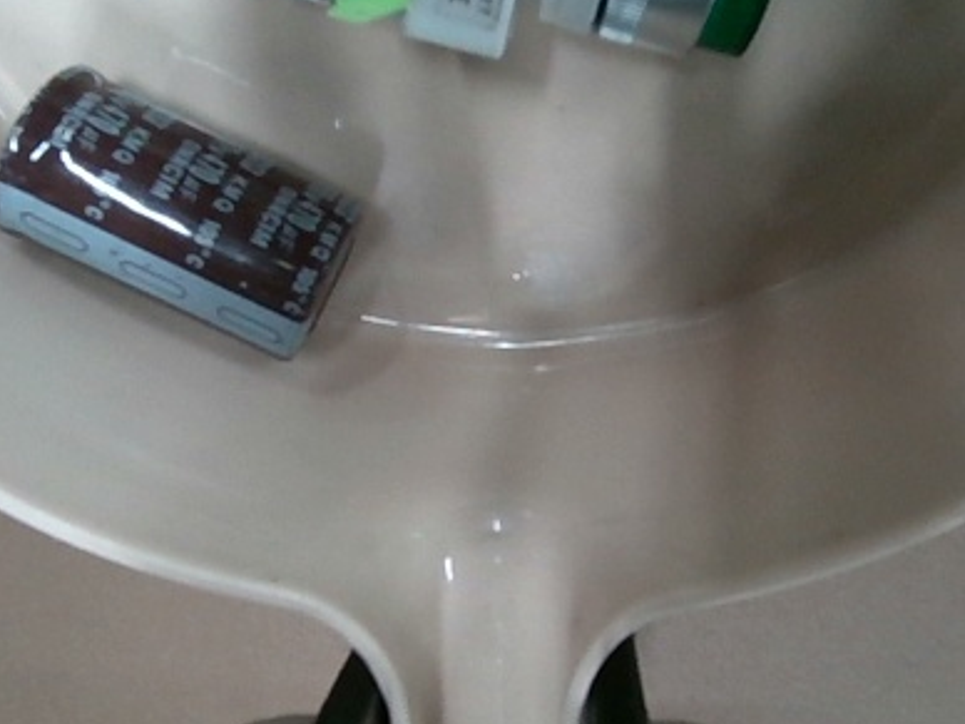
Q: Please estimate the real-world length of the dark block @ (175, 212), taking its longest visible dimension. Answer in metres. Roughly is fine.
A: 0.06 metres
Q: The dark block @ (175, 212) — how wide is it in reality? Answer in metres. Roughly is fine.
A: 0.03 metres
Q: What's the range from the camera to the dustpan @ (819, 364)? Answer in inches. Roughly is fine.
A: 7 inches
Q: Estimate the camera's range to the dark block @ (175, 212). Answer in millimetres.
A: 164 millimetres
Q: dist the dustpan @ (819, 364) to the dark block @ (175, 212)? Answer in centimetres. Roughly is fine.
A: 11 centimetres
